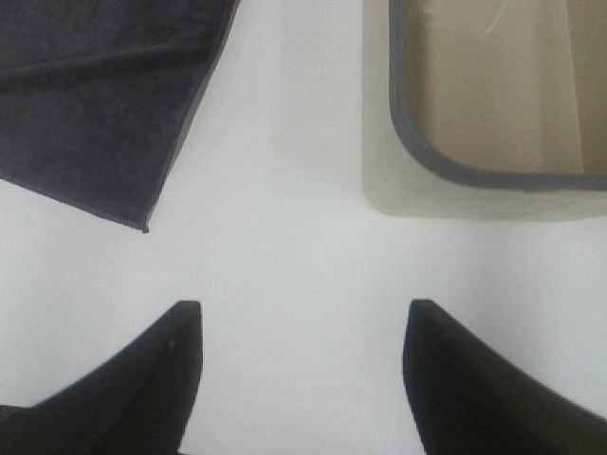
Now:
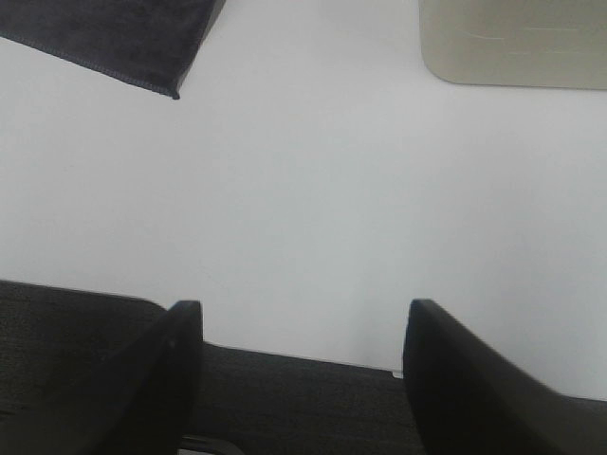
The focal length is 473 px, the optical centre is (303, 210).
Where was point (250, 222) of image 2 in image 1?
[214, 349]
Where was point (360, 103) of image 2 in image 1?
[307, 233]
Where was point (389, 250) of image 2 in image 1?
[329, 371]
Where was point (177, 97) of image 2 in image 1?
[147, 230]
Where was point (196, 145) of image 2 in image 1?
[166, 278]
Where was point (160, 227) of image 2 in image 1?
hidden
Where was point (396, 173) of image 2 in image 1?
[337, 300]
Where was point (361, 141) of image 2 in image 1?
[308, 270]
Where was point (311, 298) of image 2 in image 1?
[266, 415]
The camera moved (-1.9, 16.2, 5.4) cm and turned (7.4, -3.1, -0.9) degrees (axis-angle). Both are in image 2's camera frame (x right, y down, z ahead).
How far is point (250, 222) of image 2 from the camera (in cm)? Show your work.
In image 1: (214, 349)
Lens distortion: small
With the camera's turn undone = (214, 349) rotated by (-7.4, 3.1, 0.9) degrees = (234, 415)
Parallax in y = 415 - 222 = 193 px
Pixels from centre = 415 - 210 = 205 px
Depth = (focal length × move down - pixels from centre × move ahead) / parallax = (473 × 16.2 - 205 × 5.4) / 193 = (7662.6 - 1107) / 193 = 6555.6 / 193 = 34.0 cm
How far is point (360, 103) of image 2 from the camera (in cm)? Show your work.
In image 1: (307, 233)
Lens distortion: small
With the camera's turn undone = (307, 233) rotated by (-7.4, 3.1, 0.9) degrees = (332, 295)
Parallax in y = 295 - 103 = 192 px
Pixels from centre = 295 - 210 = 85 px
Depth = (focal length × move down - pixels from centre × move ahead) / parallax = (473 × 16.2 - 85 × 5.4) / 192 = (7662.6 - 459) / 192 = 7203.6 / 192 = 37.5 cm
